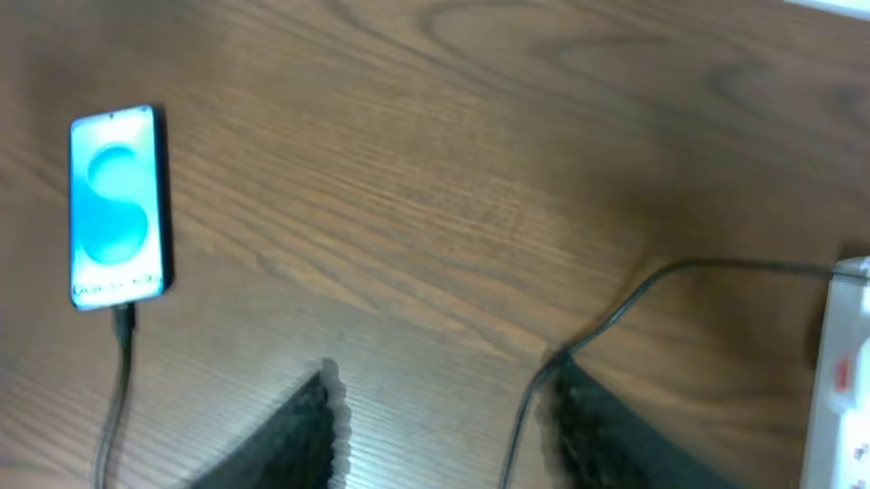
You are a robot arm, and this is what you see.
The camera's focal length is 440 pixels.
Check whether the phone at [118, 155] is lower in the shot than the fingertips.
no
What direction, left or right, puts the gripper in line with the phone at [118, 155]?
left
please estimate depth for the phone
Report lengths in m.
0.351
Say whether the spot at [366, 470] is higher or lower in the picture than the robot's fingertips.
lower
